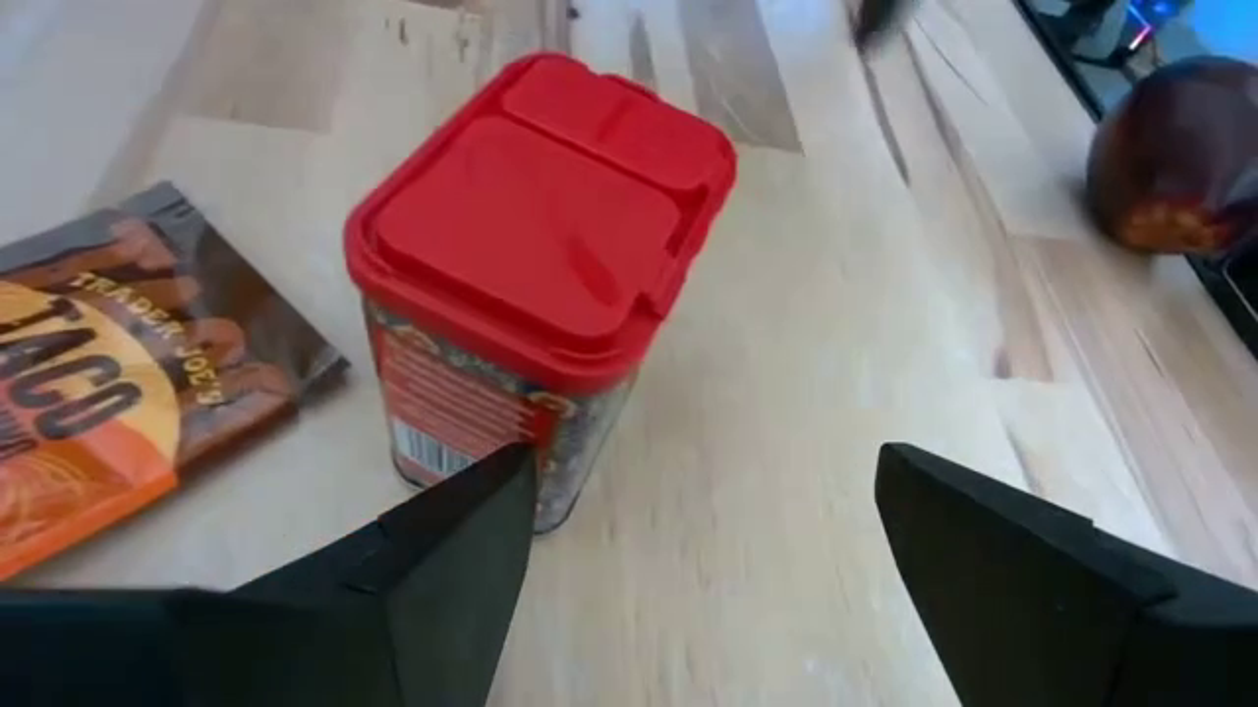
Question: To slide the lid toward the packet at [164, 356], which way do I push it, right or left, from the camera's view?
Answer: left

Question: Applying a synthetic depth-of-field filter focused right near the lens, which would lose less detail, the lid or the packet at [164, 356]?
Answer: the lid

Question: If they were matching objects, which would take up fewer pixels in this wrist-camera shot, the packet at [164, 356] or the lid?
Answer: the packet

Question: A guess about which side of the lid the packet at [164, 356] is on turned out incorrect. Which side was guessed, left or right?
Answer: right

